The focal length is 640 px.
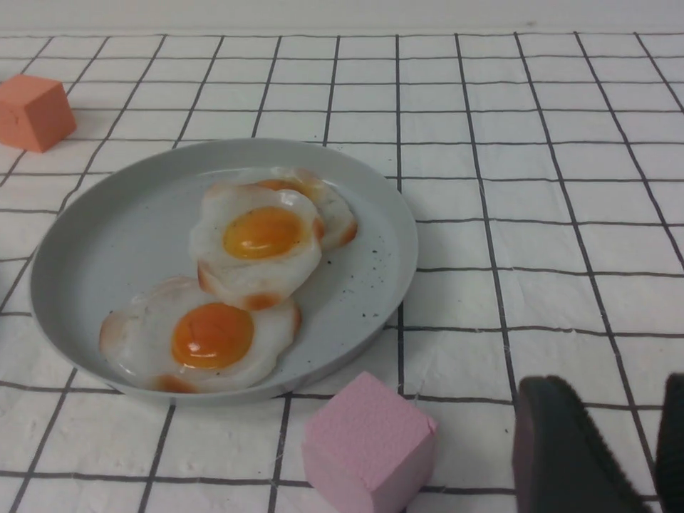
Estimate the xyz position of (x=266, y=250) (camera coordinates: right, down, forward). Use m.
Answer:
(-0.037, -0.003, 0.318)

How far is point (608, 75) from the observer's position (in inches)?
18.53

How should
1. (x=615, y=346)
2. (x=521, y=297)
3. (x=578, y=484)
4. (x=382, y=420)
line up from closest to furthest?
(x=578, y=484), (x=382, y=420), (x=615, y=346), (x=521, y=297)

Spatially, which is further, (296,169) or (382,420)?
(296,169)

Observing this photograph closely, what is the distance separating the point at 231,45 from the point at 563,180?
296 millimetres

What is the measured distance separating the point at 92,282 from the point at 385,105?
23.3 cm

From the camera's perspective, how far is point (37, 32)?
0.562 m

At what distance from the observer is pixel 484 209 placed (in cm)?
36.3

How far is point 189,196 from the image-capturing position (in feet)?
1.244

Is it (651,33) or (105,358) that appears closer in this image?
(105,358)

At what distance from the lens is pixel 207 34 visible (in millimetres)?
549

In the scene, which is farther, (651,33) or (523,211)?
(651,33)

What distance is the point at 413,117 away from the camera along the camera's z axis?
1.445 ft

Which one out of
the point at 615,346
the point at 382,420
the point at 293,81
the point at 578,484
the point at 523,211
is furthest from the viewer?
the point at 293,81

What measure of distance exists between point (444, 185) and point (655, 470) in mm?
288

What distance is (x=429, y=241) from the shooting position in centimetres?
34.5

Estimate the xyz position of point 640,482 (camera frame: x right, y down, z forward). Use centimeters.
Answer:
(11.2, 8.5, 23.9)

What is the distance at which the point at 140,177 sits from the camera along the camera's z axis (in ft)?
1.224

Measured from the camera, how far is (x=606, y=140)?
40.8cm

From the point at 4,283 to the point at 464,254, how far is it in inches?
9.29

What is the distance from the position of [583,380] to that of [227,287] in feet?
0.538

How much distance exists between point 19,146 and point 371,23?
285 mm

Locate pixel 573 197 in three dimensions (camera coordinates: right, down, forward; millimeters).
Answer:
(132, -34, 368)
